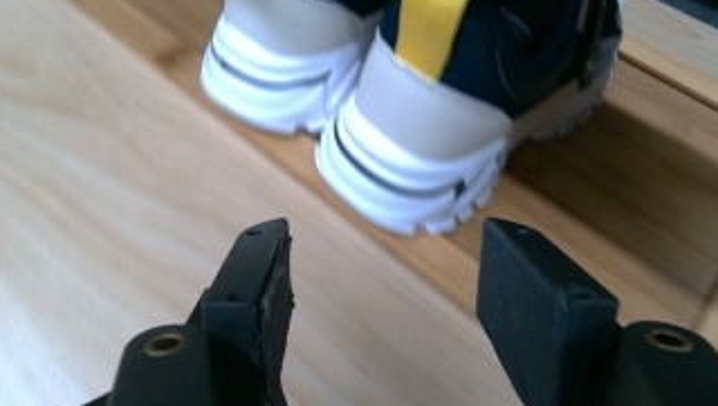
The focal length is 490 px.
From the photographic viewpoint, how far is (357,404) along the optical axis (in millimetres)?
194

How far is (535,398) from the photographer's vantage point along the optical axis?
7.9cm

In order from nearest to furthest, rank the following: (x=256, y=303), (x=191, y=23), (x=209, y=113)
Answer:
(x=256, y=303), (x=209, y=113), (x=191, y=23)

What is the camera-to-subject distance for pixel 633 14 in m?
0.347

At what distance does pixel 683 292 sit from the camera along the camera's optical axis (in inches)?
9.05

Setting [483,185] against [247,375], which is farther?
[483,185]

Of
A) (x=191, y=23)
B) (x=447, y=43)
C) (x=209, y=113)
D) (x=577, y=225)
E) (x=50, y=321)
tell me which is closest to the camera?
(x=447, y=43)

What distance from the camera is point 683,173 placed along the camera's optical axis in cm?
27.0

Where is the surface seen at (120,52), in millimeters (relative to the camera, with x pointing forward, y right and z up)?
(287, -142, 89)

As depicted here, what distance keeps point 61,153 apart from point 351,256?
0.520 ft

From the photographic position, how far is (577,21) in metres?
0.192

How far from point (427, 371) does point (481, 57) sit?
127mm

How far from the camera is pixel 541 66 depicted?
0.189 metres

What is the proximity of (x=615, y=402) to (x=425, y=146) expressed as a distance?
0.472 feet

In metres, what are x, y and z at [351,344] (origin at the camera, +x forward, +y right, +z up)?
(0.207, -0.003, -0.061)

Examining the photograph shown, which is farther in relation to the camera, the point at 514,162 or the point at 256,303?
the point at 514,162

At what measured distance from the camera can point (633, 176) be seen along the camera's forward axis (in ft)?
0.871

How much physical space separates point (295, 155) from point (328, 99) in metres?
0.033

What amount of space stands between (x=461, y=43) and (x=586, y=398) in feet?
0.446

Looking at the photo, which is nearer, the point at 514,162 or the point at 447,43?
the point at 447,43

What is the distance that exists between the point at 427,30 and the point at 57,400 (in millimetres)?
200

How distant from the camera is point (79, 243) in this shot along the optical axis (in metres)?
0.221

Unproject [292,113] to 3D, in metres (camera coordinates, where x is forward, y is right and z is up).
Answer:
(0.241, -0.033, 0.044)
